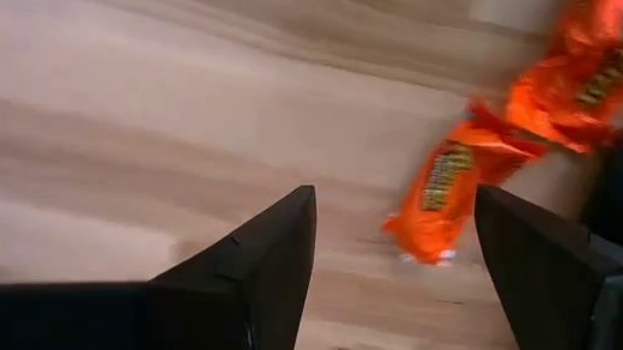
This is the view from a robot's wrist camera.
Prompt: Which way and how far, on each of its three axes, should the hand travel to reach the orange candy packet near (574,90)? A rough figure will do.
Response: Estimate: 72 mm to the right, 18 mm up and 53 mm forward.

